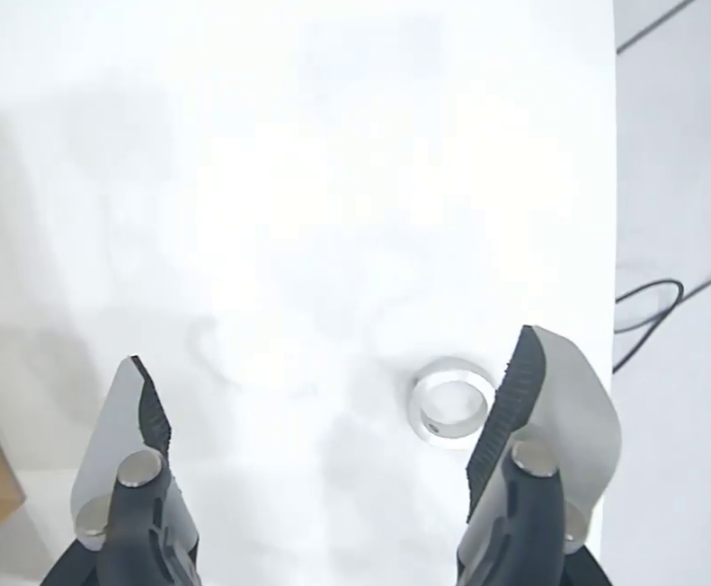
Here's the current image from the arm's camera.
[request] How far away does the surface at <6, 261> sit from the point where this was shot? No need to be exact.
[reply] Maybe 0.26 m.
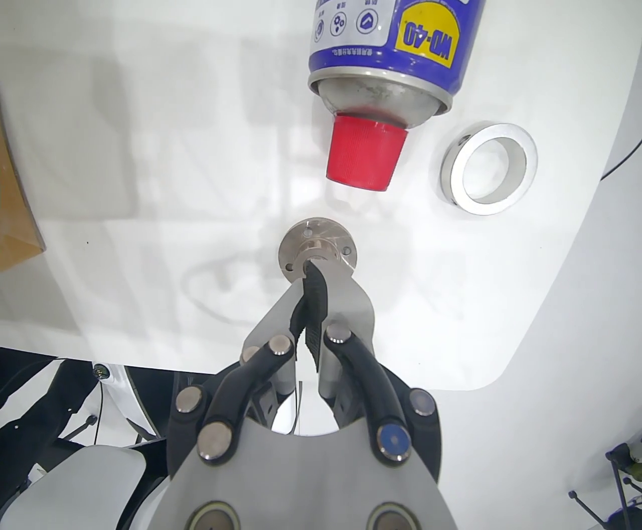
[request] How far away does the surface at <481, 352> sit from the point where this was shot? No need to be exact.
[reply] Maybe 0.21 m.
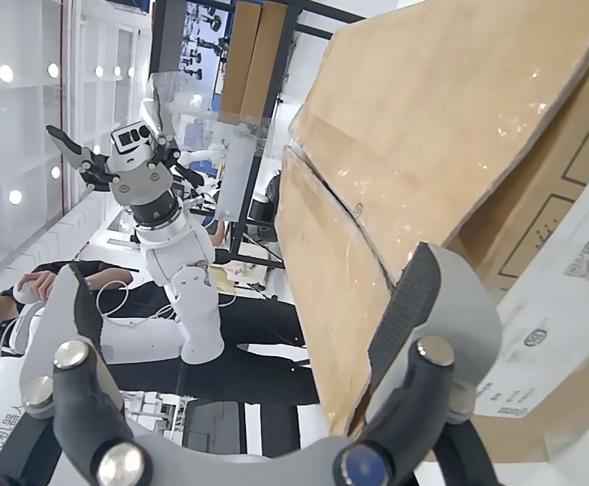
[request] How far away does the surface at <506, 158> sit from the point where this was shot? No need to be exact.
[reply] Maybe 0.12 m.
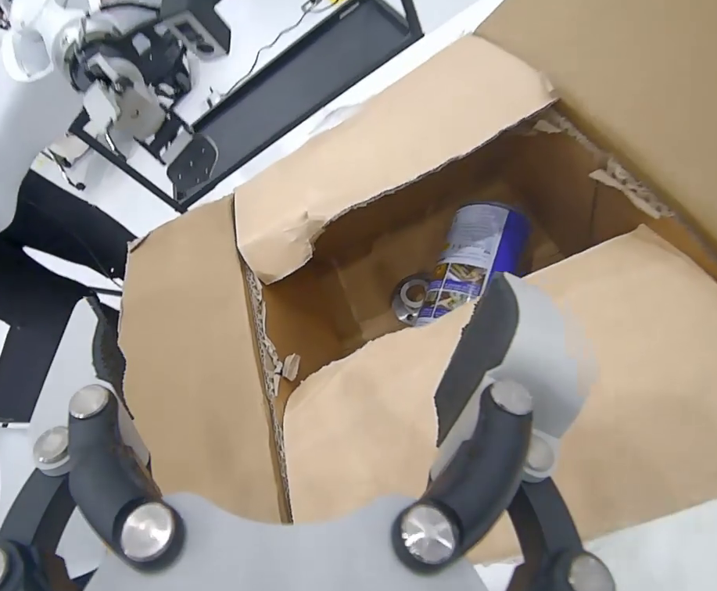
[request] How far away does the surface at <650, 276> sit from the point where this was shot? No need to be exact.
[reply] Maybe 0.18 m.
